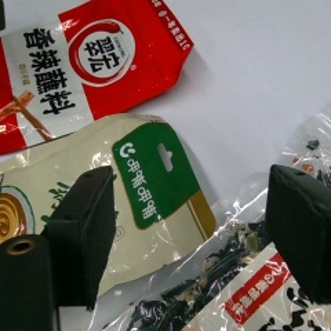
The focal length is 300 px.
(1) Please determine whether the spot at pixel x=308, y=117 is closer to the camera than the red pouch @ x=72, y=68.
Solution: Yes
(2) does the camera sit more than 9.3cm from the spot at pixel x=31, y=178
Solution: Yes
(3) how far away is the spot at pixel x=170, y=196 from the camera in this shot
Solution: 18.3cm
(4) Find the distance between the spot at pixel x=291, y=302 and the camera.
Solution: 15.6cm
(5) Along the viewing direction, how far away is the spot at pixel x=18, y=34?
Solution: 29.3cm
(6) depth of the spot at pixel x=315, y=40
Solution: 26.6cm
